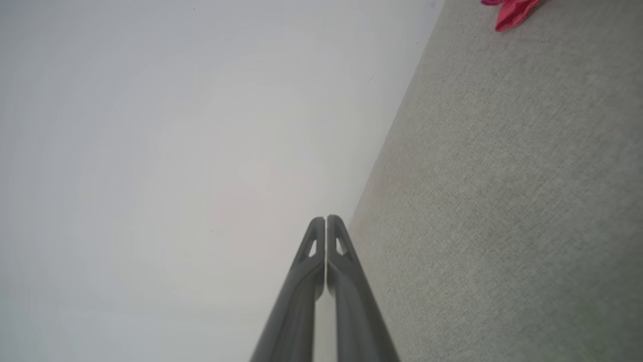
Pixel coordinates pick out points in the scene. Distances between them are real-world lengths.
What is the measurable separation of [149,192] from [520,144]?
0.671 m

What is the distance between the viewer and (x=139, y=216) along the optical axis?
23.29 inches

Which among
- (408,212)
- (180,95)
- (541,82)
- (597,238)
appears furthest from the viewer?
(180,95)

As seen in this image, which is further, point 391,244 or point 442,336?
point 391,244

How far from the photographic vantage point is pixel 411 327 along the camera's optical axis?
0.229 meters

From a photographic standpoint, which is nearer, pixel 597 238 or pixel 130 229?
pixel 597 238

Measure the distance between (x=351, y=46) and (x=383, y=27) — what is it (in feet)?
0.230

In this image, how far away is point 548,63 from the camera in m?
0.144

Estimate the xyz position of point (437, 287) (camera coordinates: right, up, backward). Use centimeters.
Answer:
(9.6, -8.8, -20.5)

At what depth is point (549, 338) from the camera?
12.1 centimetres

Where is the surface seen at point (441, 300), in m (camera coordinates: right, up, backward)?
(0.097, -0.095, -0.197)

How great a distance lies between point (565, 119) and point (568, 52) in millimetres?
41

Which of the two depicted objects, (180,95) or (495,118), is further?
(180,95)

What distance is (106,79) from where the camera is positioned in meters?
0.439

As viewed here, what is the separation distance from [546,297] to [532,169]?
7.1cm

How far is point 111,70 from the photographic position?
1.421ft

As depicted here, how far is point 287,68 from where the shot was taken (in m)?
0.490

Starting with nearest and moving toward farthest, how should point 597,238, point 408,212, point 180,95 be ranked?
point 597,238 < point 408,212 < point 180,95

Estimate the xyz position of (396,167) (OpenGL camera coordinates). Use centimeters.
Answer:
(10.1, 1.9, -33.3)

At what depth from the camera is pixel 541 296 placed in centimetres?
12.7

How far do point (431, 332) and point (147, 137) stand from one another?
58.7 centimetres

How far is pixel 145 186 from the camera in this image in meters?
0.559

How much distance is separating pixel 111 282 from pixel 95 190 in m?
0.308
